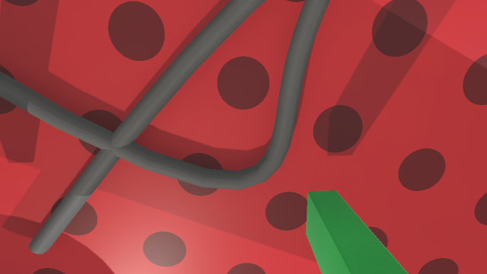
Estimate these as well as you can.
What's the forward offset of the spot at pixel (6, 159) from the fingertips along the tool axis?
~16 mm
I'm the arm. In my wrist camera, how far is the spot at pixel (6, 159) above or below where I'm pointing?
up 15 mm
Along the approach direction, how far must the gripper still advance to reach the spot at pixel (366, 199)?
~16 mm
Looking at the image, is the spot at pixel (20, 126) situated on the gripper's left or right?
left
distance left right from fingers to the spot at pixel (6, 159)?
left 53 mm
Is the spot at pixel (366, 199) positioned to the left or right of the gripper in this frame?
right
